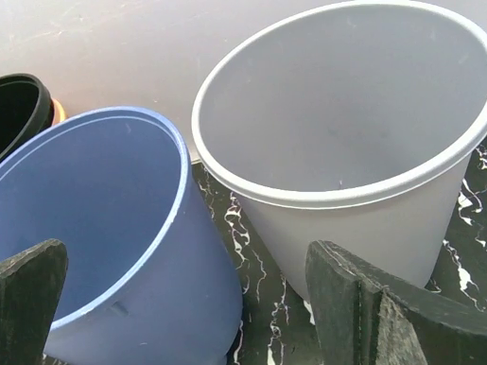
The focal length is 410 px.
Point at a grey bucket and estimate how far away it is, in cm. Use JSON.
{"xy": [354, 216], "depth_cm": 28.6}
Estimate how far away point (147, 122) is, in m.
0.40
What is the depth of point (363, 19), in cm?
40.1
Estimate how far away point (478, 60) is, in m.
0.31
